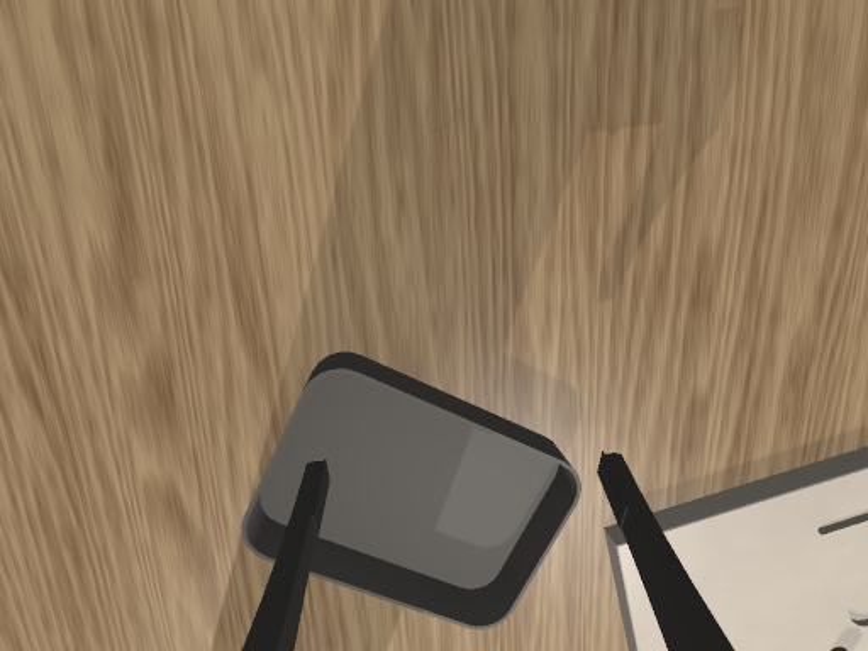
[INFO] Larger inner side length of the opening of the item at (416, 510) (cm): 11
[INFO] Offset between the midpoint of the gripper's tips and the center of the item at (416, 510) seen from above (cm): 3
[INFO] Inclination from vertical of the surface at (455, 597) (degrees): 0
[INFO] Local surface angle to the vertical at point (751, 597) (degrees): 90
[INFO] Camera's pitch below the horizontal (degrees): 76
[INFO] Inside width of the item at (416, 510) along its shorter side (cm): 7
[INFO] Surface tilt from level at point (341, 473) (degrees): 0
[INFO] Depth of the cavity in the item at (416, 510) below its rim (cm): 2
